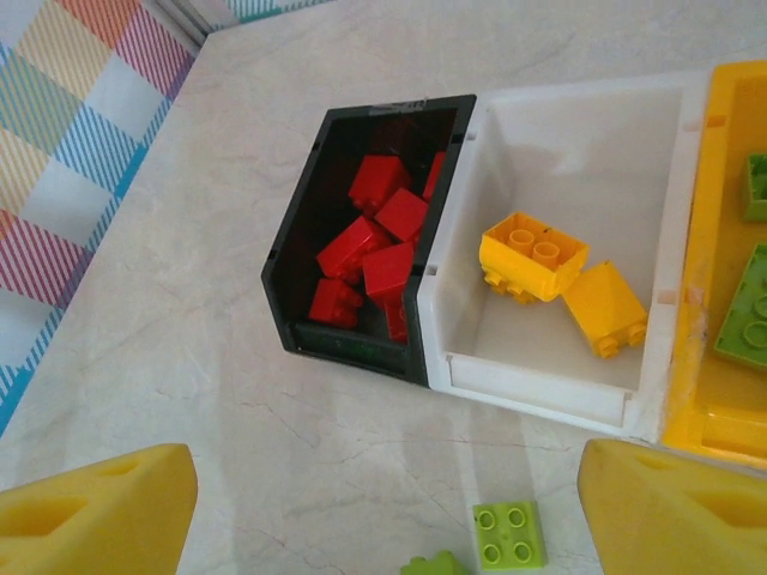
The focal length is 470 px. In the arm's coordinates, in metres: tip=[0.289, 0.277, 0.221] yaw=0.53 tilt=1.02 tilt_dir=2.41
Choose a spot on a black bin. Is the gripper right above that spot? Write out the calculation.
Black bin: pixel (349, 346)
Where the gripper would land: (552, 511)
Error right in the image: about -0.107 m
Error up in the image: about 0.101 m
Image right, in the arm's axes = (cos(yaw), sin(yaw)) = (cos(0.53), sin(0.53)) = (0.863, 0.506)
Image up, in the arm's axes = (-sin(yaw), cos(yaw)) = (-0.506, 0.863)
Move = error right * image right + error up * image up = -0.107 * (0.863, 0.506) + 0.101 * (-0.506, 0.863) = (-0.143, 0.033) m
New position = tip + move = (0.289, 0.277) + (-0.143, 0.033) = (0.146, 0.310) m
Distance to move = sqrt((-0.143)^2 + 0.033^2) = 0.147 m
Lined up (within 0.02 m)? 0.147 >= 0.02, so no
